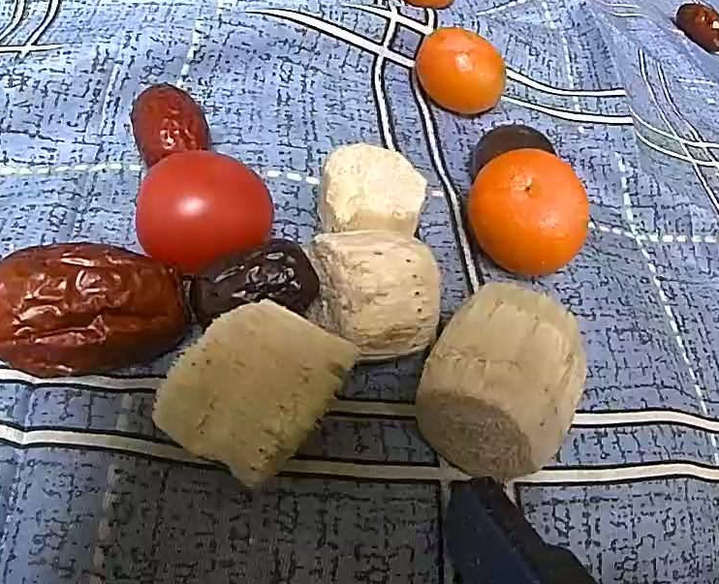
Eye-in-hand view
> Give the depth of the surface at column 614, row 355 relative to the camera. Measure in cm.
15.4 cm
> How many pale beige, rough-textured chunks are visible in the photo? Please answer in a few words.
Four pale chunks.
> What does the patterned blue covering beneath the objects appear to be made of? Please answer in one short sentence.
The covering appears to be made of woven or printed fabric.
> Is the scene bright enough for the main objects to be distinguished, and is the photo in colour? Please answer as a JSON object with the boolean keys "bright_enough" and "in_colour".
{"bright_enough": true, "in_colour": true}
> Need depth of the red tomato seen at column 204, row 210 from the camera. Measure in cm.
12.7 cm
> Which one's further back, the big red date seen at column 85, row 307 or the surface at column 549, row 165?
The surface at column 549, row 165
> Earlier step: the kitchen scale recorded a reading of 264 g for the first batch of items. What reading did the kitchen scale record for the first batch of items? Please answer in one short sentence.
The kitchen scale recorded a reading of 264 g.
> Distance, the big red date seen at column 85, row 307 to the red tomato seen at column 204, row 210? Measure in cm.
3.5 cm
